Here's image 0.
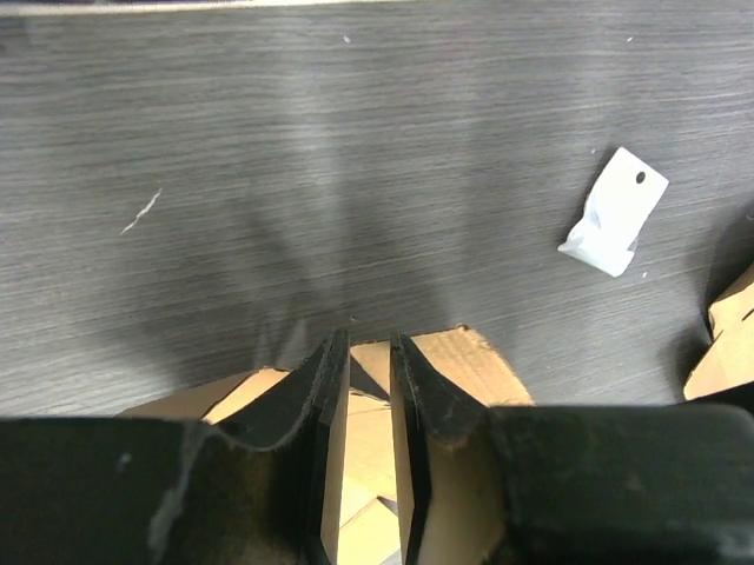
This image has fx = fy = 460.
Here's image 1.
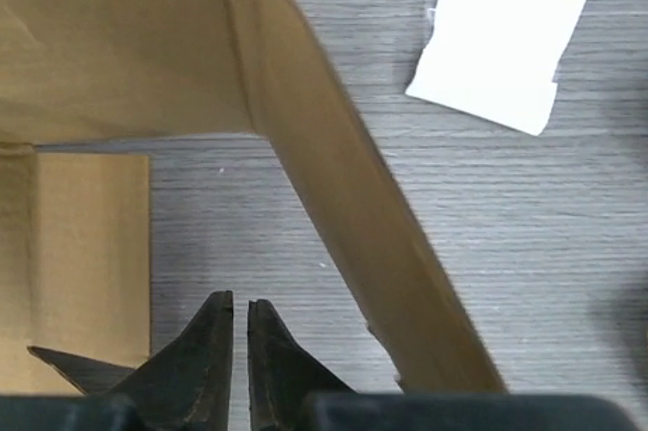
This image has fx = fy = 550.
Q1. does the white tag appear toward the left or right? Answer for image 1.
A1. Right.

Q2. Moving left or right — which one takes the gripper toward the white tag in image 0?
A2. Right.

